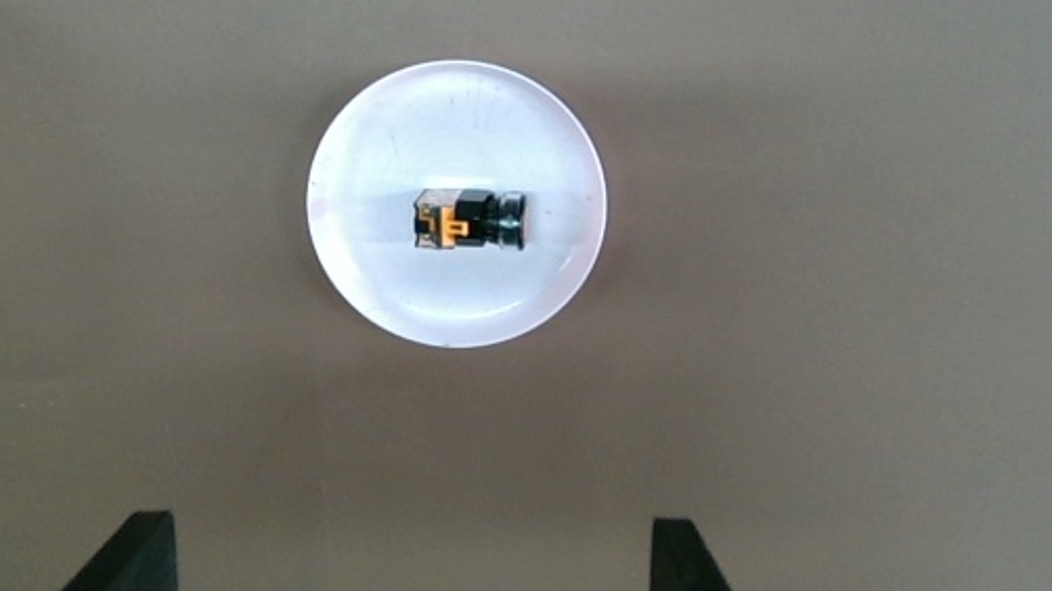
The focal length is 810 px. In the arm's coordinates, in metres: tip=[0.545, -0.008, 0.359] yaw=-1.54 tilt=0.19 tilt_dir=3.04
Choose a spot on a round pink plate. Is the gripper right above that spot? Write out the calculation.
Round pink plate: at (353, 258)
Where the gripper would land: (465, 165)
Offset right in the image ~ -0.074 m
Offset up in the image ~ -0.061 m
Image right, in the arm's axes = (cos(yaw), sin(yaw)) = (cos(-1.54), sin(-1.54)) = (0.031, -1.000)
Image up, in the arm's axes = (-sin(yaw), cos(yaw)) = (1.000, 0.031)
Move = offset right * image right + offset up * image up = -0.074 * (0.031, -1.000) + (-0.061) * (1.000, 0.031) = (-0.063, 0.072) m
New position = tip + move = (0.545, -0.008) + (-0.063, 0.072) = (0.482, 0.064) m
Distance to move = sqrt((-0.063)**2 + 0.072**2) = 0.096 m
Lined up (within 0.02 m)? 0.096 >= 0.02, so no
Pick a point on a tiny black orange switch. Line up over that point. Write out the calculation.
Tiny black orange switch: at (470, 219)
Where the gripper would land: (465, 165)
Offset right in the image ~ 0.003 m
Offset up in the image ~ -0.024 m
Image right, in the arm's axes = (cos(yaw), sin(yaw)) = (cos(-1.54), sin(-1.54)) = (0.031, -1.000)
Image up, in the arm's axes = (-sin(yaw), cos(yaw)) = (1.000, 0.031)
Move = offset right * image right + offset up * image up = 0.003 * (0.031, -1.000) + (-0.024) * (1.000, 0.031) = (-0.024, -0.004) m
New position = tip + move = (0.545, -0.008) + (-0.024, -0.004) = (0.521, -0.012) m
Distance to move = sqrt((-0.024)**2 + (-0.004)**2) = 0.024 m
Lined up already (within 0.02 m)? 0.024 >= 0.02, so no
